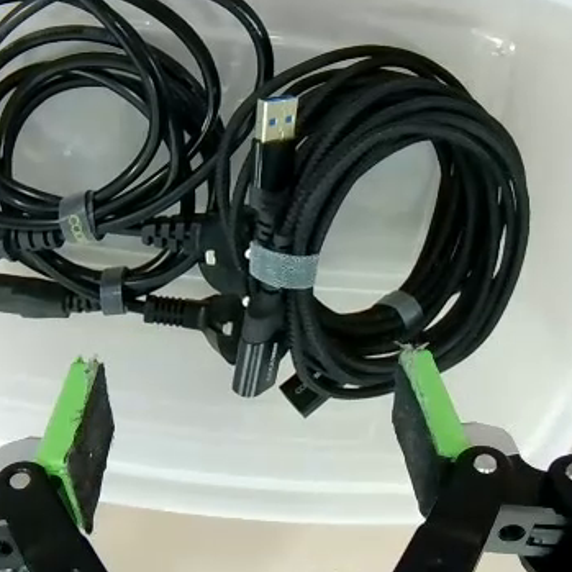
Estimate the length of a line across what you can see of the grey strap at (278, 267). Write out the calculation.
Physical size ≈ 2.2 cm
Edge pixels: (249, 262), (315, 274)
Size in pixels = √((315 - 249)² + (274 - 262)²) = 67 px
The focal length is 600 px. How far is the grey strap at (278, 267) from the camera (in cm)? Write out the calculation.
Depth = focal length × physical size / size in pixels = 600 × 2.2 / 67 = 19.7 cm
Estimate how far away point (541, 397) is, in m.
0.215
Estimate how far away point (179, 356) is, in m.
0.326
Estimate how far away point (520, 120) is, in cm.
24.2
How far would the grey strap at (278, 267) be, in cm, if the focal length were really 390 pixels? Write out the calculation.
Depth = focal length × physical size / size in pixels = 390 × 2.2 / 67 = 12.8 cm
